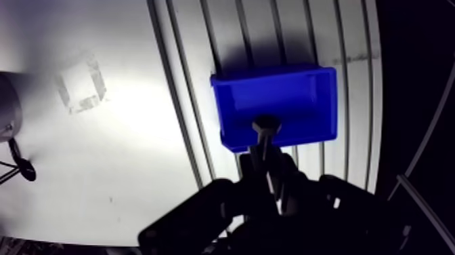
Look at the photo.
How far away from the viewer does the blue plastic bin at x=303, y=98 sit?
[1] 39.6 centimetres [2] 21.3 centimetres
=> 1
